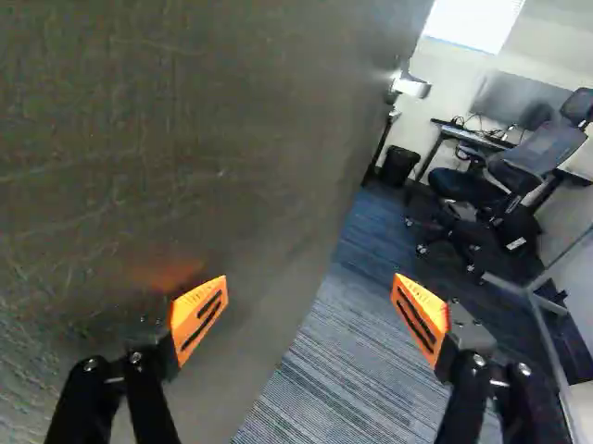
Q: I need the actual distance from the door at pixel (186, 121) to the office chair at pixel (505, 177), not the on-screen one. (Unit: centimetres) Number only.
A: 193.6
Q: I need the actual distance from the surface at (427, 283) to the metal handle at pixel (410, 88), not the on-screen one. (Unit: centimetres) Number only.
A: 138.6
Q: I need the actual distance from the bin at pixel (398, 166) to the surface at (130, 229), not the on-screen one. (Unit: centimetres) Number only.
A: 276.1
Q: I need the actual distance from the surface at (304, 138) to the surface at (147, 344), not the on-screen one. (Unit: centimetres) Number only.
A: 20.1
Q: I need the actual distance from the surface at (543, 131) to the surface at (456, 385), not the on-screen one. (Unit: centimetres) Number only.
A: 208.9
Q: Measure how much further back the metal handle at pixel (410, 88) is relative to the surface at (456, 385). (Unit: centimetres) Number only.
A: 29.4
Q: Need to know the nearer one: the door at pixel (186, 121) or the surface at (304, 138).
A: door at pixel (186, 121)
Q: Is the surface at (462, 160) in excess of 100 cm from the lens? Yes or no?
A: Yes.
